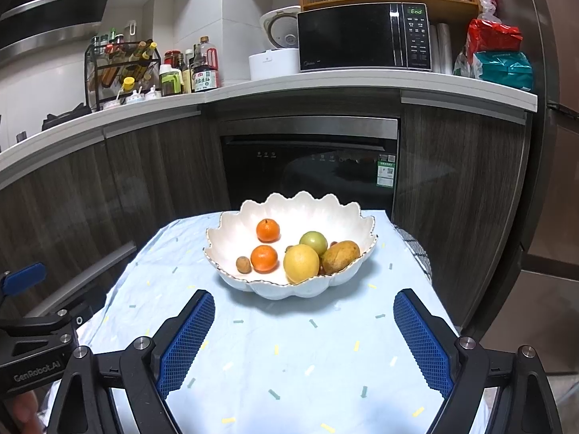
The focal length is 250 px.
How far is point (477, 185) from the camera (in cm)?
47.8
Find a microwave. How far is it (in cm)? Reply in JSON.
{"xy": [364, 38], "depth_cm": 59.0}
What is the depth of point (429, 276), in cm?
36.9
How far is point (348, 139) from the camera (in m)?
0.594
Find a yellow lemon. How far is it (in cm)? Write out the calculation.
Pixel: (301, 263)
Edge pixels: (284, 268), (319, 257)
Apparent size = √((319 - 284)² + (268 - 257)²) = 37 px
Real size ≈ 5.4 cm
Distance = focal length · real size / apparent size = 250 · 5.4 / 37 = 36.5 cm
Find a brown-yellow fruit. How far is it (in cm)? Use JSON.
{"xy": [340, 256], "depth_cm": 35.8}
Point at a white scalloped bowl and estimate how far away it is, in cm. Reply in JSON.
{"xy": [228, 235], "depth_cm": 44.7}
